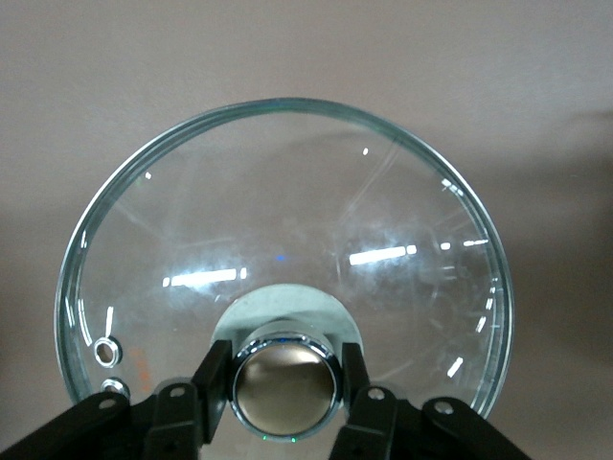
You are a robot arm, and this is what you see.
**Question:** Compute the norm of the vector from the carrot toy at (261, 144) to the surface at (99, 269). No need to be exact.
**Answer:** Carrot toy not visible.

